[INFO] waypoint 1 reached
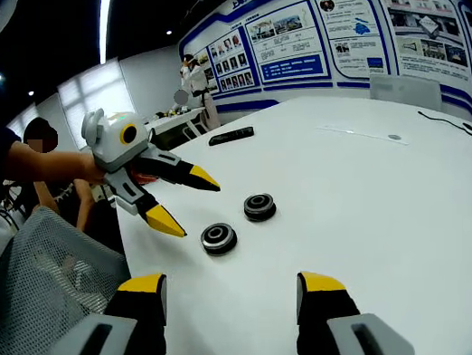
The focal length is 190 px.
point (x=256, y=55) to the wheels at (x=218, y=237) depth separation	2165 millimeters
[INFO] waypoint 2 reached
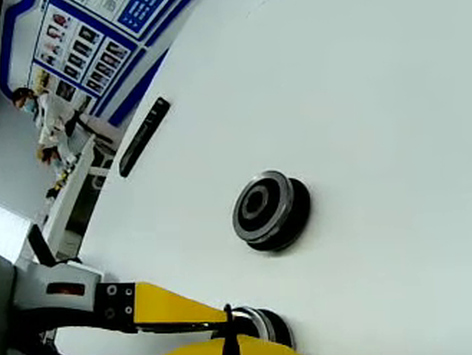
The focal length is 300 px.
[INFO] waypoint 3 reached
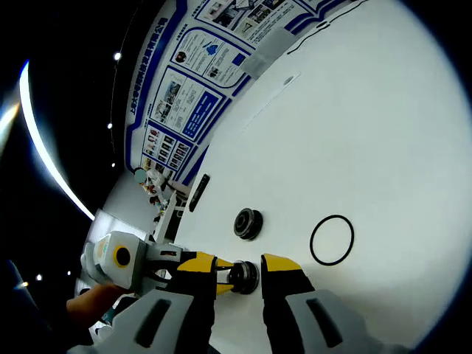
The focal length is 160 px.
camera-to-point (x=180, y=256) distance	175 millimeters
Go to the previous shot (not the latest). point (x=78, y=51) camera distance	2594 millimeters
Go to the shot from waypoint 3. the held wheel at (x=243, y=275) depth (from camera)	151 millimeters
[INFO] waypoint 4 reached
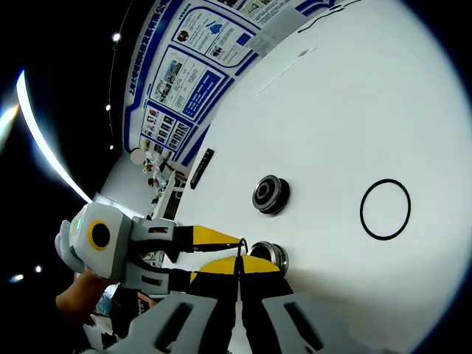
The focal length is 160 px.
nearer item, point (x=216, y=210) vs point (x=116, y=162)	Point (x=216, y=210)
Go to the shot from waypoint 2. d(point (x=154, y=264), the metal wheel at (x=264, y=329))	176 millimeters
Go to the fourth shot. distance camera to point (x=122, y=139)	3106 millimeters
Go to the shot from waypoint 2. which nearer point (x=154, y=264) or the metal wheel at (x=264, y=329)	The metal wheel at (x=264, y=329)
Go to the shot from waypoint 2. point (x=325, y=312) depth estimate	120 millimeters
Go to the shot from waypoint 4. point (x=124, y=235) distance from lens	128 millimeters
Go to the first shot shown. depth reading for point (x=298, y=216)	243 millimeters
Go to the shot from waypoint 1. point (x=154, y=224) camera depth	199 millimeters
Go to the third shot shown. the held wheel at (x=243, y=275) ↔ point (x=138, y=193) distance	4438 millimeters
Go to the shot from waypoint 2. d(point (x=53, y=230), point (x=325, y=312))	1895 millimeters
